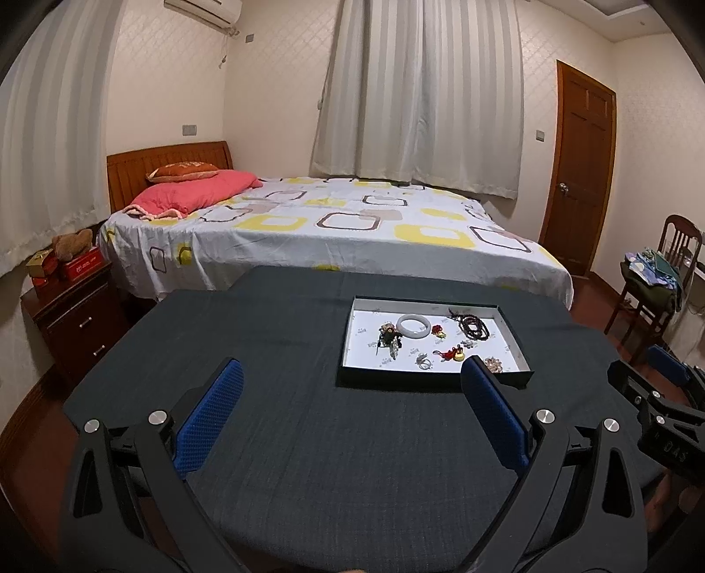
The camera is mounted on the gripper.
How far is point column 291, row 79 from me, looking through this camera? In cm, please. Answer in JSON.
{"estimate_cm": 173.8}

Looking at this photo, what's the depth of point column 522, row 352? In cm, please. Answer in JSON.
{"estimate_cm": 42.0}

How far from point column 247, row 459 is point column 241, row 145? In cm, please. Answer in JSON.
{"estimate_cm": 244.1}

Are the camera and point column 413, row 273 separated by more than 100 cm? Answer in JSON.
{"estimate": false}

